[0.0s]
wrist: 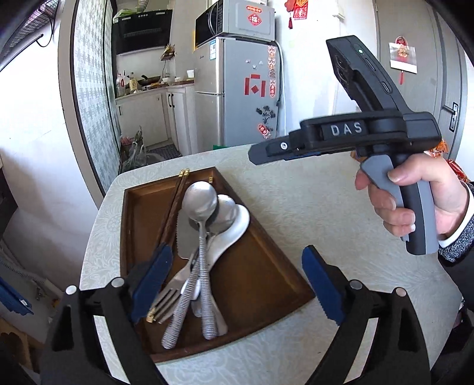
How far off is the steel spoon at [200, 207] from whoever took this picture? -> 22 centimeters
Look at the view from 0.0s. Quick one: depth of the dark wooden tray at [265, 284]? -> 18 centimeters
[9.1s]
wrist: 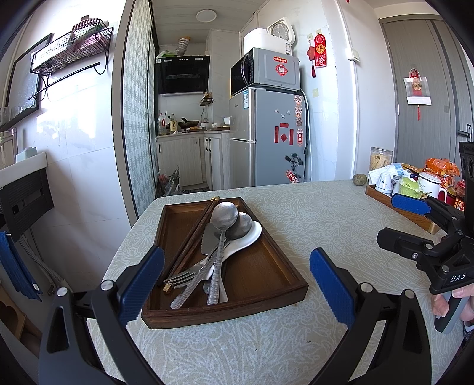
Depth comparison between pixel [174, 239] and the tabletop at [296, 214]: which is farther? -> The tabletop at [296, 214]
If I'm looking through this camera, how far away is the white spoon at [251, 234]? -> 27 centimeters
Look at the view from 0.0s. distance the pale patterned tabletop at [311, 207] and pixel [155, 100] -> 203 centimeters
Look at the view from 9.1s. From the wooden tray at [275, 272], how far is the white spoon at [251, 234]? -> 7 centimeters
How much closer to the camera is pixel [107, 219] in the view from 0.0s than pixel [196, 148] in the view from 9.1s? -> 187 centimeters
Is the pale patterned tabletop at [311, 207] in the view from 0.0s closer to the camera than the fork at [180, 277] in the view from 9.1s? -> No
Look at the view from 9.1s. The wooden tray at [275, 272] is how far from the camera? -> 22 centimeters
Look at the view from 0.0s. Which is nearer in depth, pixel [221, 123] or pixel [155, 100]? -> Pixel [221, 123]
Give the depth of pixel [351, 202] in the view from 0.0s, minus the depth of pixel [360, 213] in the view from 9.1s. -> -8 centimeters
